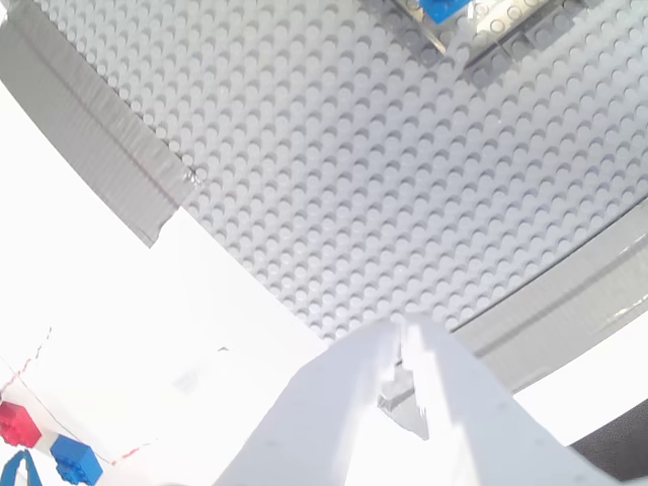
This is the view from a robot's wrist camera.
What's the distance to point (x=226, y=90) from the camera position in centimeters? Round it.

~20 cm.

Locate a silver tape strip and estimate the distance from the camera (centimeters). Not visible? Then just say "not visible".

(x=92, y=133), 22 cm

